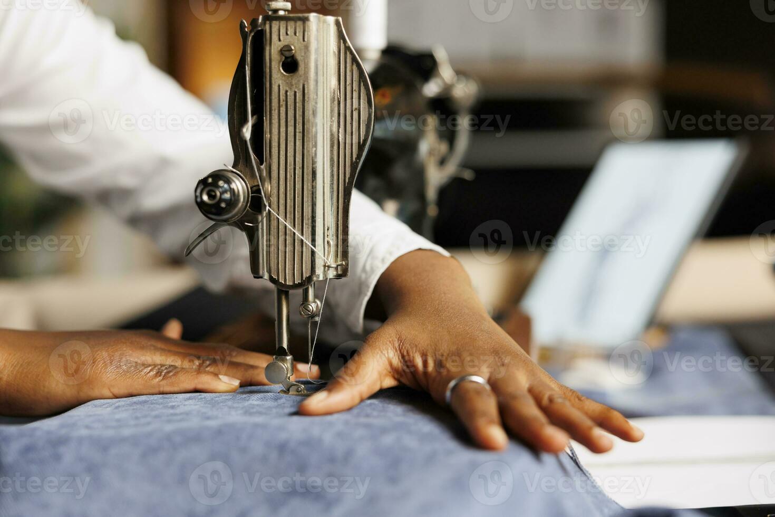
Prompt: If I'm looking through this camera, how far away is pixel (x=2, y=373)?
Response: 53.0 centimetres from the camera.

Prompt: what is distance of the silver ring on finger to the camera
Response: Approximately 47.0 centimetres.

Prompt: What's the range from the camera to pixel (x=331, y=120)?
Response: The camera is 51.3 centimetres from pixel (x=331, y=120).

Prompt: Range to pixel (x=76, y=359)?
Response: 53.4 centimetres.

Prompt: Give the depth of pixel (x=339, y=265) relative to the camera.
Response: That's 51.9 centimetres.

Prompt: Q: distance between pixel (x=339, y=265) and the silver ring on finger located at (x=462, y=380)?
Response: Just about 9.3 centimetres.

